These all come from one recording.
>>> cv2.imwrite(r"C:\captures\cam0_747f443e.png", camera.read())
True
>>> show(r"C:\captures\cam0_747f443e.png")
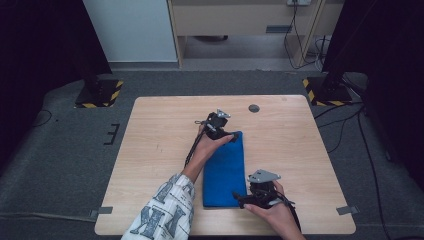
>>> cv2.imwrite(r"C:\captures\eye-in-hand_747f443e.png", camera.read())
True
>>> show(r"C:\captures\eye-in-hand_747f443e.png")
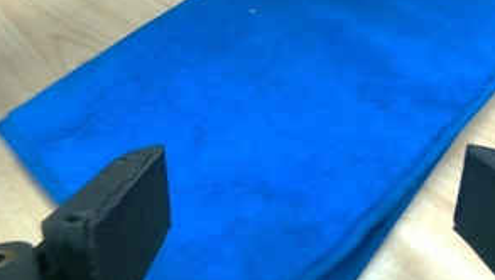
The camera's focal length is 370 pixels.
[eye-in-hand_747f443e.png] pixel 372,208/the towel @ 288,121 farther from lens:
towel @ 288,121
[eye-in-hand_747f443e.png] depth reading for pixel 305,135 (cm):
15.4
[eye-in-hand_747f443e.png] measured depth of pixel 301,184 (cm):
14.2
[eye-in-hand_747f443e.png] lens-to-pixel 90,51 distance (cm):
20.7
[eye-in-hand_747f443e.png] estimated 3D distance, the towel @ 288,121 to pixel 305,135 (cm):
1.0
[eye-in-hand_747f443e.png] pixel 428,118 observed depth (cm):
14.7
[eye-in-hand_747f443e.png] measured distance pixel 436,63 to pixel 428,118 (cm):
3.2
